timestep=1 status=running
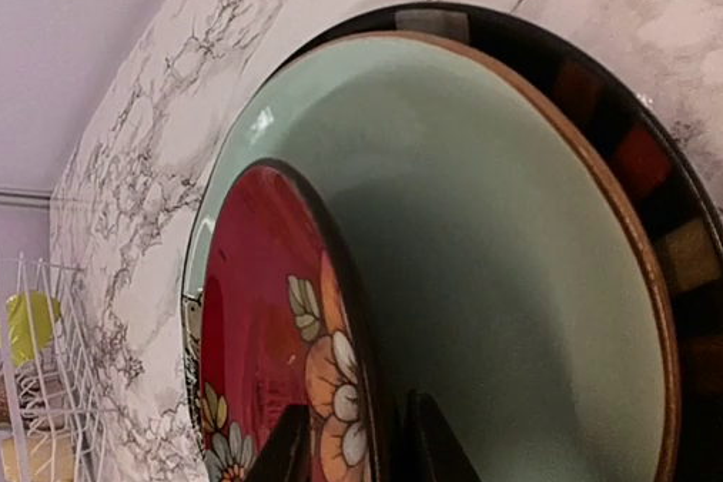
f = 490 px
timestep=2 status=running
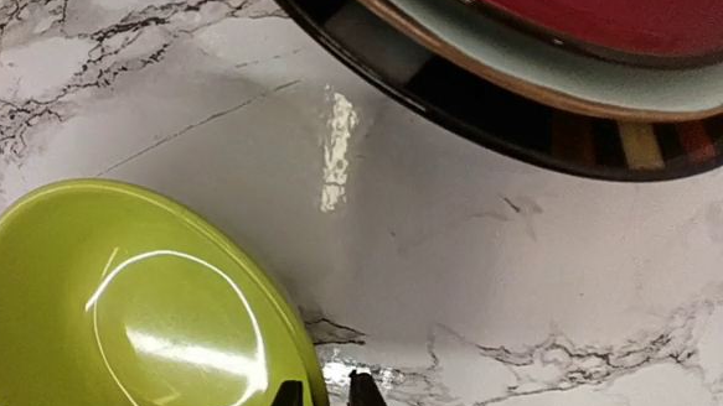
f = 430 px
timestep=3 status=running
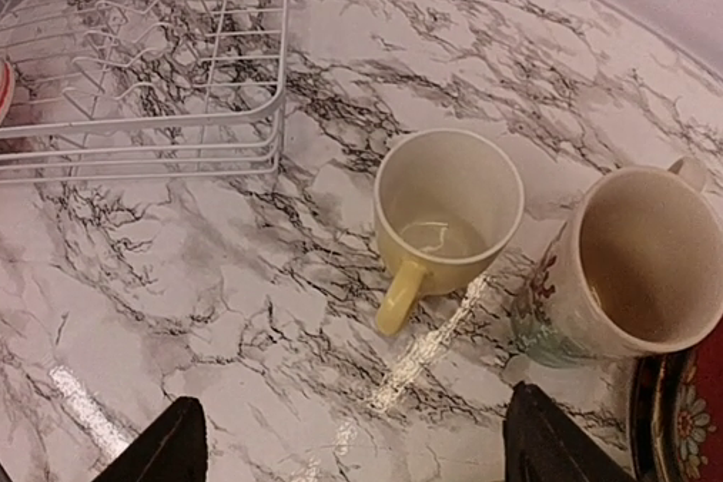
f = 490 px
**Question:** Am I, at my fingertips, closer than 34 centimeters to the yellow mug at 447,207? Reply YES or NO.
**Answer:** YES

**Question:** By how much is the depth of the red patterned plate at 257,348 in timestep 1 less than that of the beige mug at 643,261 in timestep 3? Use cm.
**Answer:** 9.9 centimeters

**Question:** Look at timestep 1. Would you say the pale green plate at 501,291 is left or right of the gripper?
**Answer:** right

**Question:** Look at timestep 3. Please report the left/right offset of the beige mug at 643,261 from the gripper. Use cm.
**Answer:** 17.5 centimeters to the right

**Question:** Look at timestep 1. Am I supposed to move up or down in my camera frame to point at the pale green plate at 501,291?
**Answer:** up

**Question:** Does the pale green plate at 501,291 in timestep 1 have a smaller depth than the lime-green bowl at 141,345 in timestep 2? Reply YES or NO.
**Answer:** YES

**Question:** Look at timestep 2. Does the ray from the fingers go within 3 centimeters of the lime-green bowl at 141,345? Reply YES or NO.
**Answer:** NO

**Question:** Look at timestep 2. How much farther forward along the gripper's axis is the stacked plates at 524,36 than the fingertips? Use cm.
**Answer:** around 2.1 centimeters

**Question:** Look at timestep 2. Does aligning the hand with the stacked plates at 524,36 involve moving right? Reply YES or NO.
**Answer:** YES

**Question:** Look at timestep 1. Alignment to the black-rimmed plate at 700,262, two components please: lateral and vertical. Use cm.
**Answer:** 6.1 centimeters to the right, 4.3 centimeters up

